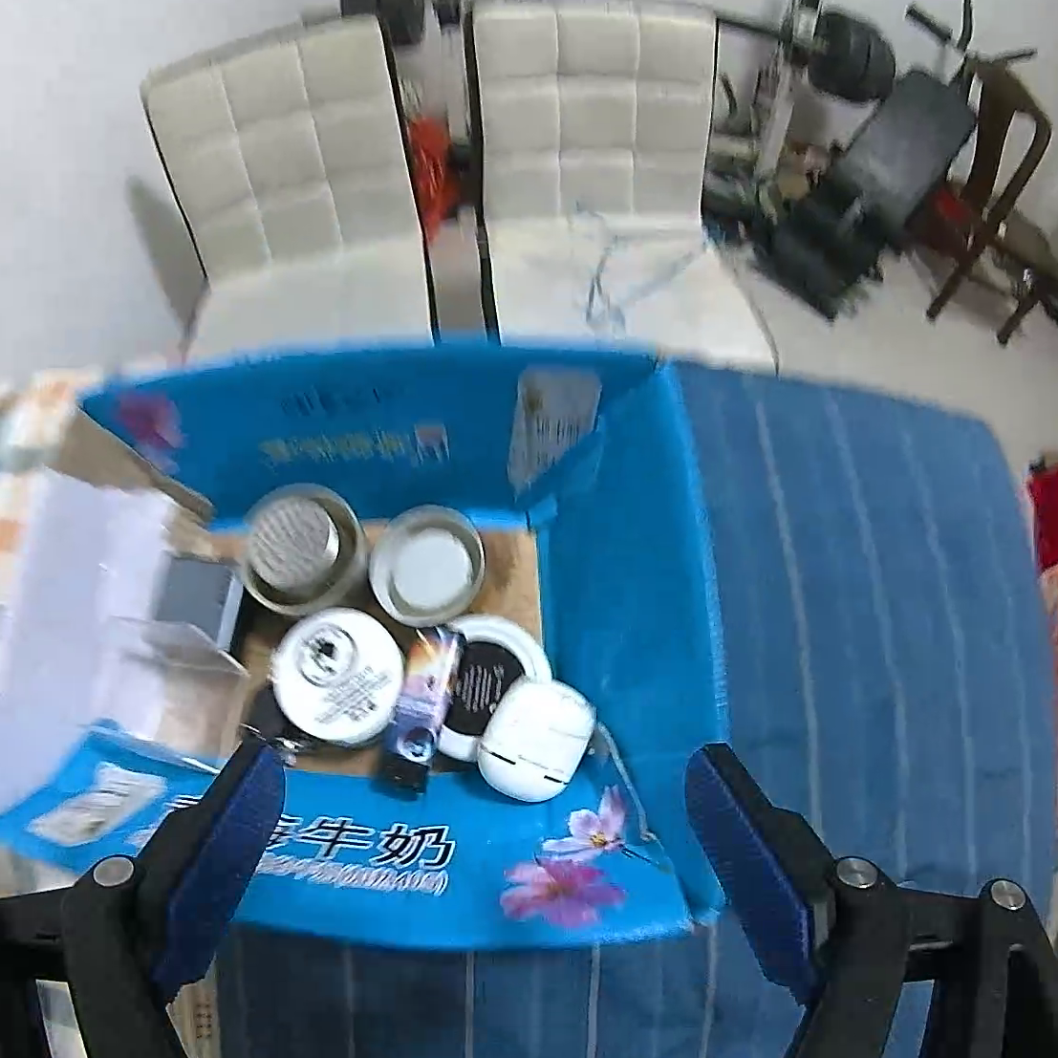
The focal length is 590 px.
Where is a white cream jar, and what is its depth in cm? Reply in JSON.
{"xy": [339, 677], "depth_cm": 28.6}
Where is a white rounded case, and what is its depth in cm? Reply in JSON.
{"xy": [535, 730], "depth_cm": 25.0}
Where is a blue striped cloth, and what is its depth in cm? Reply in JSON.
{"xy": [851, 612], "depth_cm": 32.0}
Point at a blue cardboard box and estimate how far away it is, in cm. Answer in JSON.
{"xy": [392, 869], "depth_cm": 22.1}
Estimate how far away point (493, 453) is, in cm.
30.8
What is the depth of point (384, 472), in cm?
32.3
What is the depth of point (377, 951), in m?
0.274
